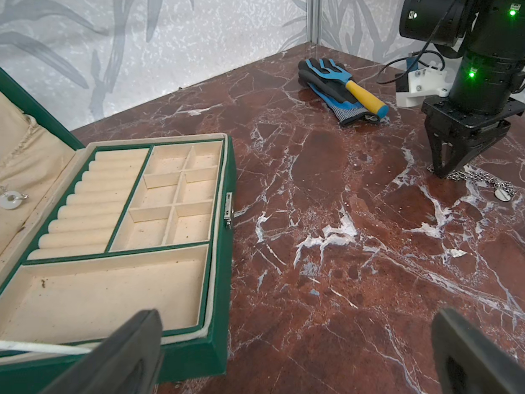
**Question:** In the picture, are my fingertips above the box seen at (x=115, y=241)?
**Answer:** No.

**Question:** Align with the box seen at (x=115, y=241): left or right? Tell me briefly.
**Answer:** Left, I think.

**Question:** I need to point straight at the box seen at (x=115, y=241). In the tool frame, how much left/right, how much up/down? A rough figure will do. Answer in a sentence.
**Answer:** The gripper should go 0.15 m to the left and 0.08 m down.

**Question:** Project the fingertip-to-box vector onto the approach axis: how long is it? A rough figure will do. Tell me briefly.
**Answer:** About 0.12 m.

